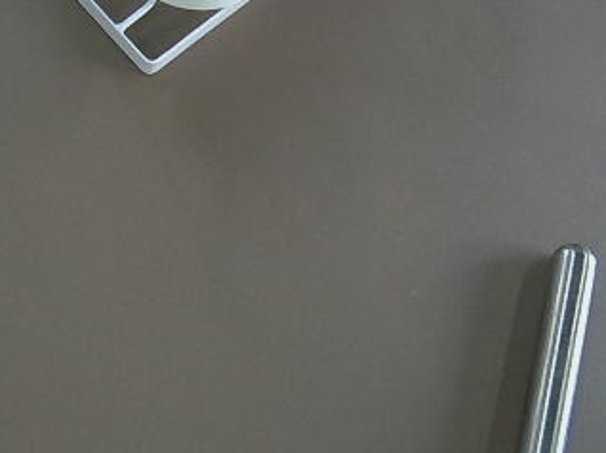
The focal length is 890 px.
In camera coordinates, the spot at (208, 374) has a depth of 44.2 cm.
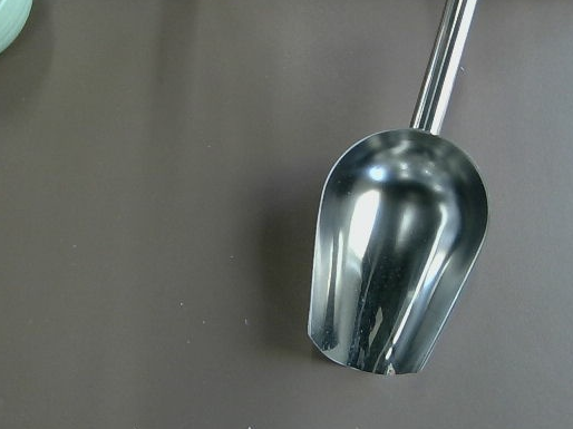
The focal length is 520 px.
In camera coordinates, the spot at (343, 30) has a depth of 36.3 cm.
